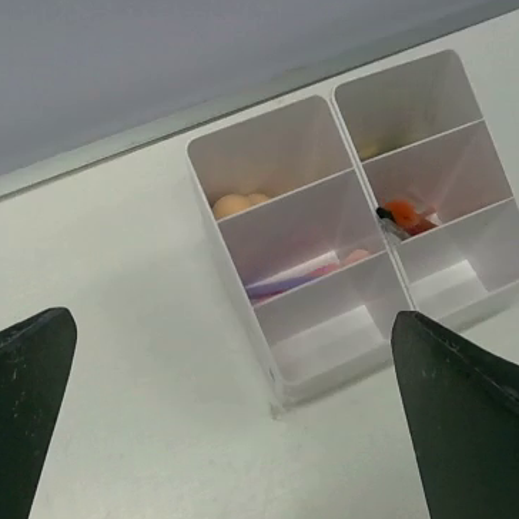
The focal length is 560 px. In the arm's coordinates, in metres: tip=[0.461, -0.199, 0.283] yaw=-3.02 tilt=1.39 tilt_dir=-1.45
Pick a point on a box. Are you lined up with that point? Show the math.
Box: pixel (297, 391)
Going straight down, the gripper lands at: (241, 468)
Offset right in the image: about 0.035 m
Offset up in the image: about 0.041 m
Image right, in the arm's axes = (cos(yaw), sin(yaw)) = (cos(-3.02), sin(-3.02)) = (-0.993, -0.121)
Image up, in the arm's axes = (-sin(yaw), cos(yaw)) = (0.121, -0.993)
Move = offset right * image right + offset up * image up = 0.035 * (-0.993, -0.121) + 0.041 * (0.121, -0.993) = (-0.030, -0.045) m
Goal = tip + move = (0.461, -0.199) + (-0.030, -0.045) = (0.431, -0.244) m
Length of the move = sqrt((-0.030)^2 + (-0.045)^2) = 0.054 m
Lined up (within 0.02 m)? 0.054 >= 0.02, so no
